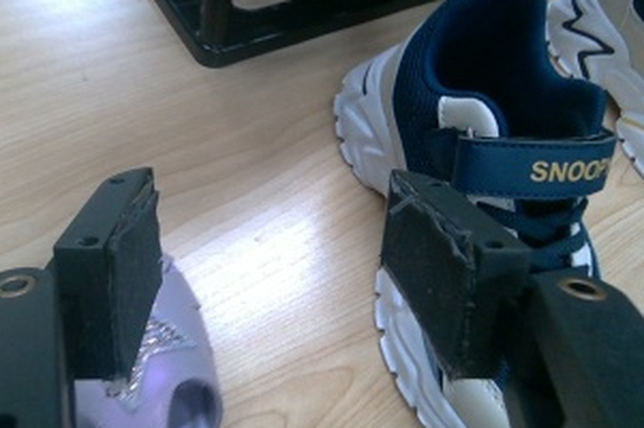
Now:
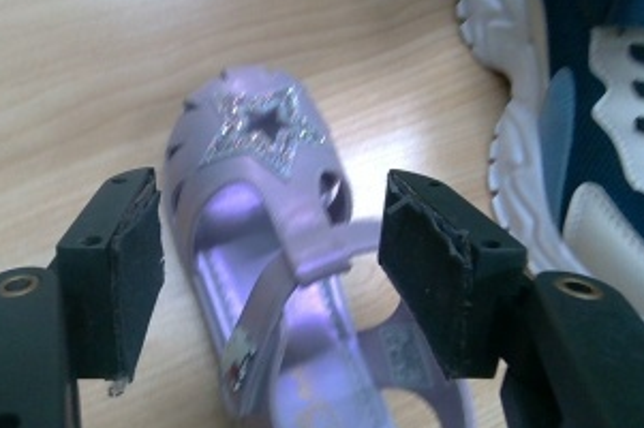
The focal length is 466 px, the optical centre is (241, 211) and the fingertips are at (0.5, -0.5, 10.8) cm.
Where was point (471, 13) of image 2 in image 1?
[348, 135]
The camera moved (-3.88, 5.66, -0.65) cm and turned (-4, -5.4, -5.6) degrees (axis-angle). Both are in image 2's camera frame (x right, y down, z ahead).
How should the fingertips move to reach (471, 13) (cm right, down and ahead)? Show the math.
Same point in image 1: (348, 135)
Lens distortion: small
With the camera's turn undone = (348, 135) rotated by (4, 5.4, 5.6) degrees = (406, 112)
Disparity in y = 112 - 13 = 99 px
Pixels from centre = 112 - 211 = -99 px
Depth = (focal length × move down - pixels from centre × move ahead) / disparity = (466 × 5.66 - (-99) × (-0.65)) / 99 = (2637.56 - 64.35) / 99 = 2573.21 / 99 = 26.0 cm
Right of the camera ≈ 13.0 cm
Down from the camera ≈ -11.2 cm
Offset = (right, down, depth) - fingertips = (13.0, -11.2, 26.0) - (0.5, -0.5, 10.8) = (12.5, -10.7, 15.2) cm
Between the fingers? no
